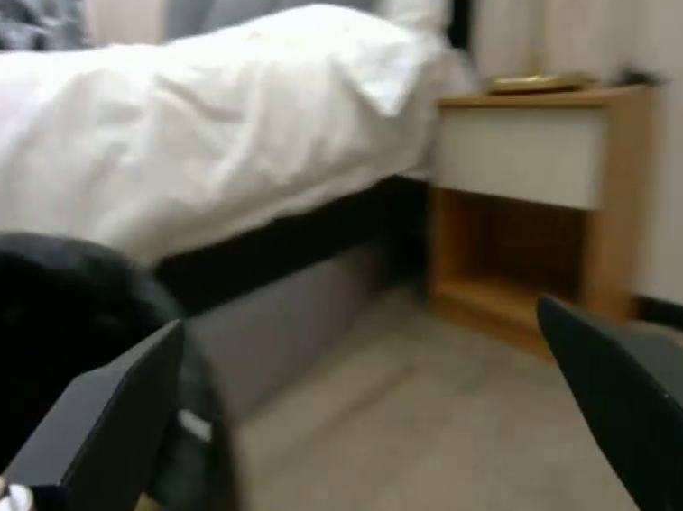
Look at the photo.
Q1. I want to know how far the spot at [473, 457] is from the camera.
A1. 30.5 inches

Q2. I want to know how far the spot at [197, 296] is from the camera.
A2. 31.8 inches

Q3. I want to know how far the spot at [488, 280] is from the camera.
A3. 47.7 inches

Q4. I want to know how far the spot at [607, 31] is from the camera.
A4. 42.6 inches

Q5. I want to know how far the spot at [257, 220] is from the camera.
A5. 32.2 inches

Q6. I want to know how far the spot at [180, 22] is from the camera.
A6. 65.6 inches

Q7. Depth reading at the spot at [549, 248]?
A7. 47.7 inches

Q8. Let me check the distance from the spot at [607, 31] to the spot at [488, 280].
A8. 20.8 inches

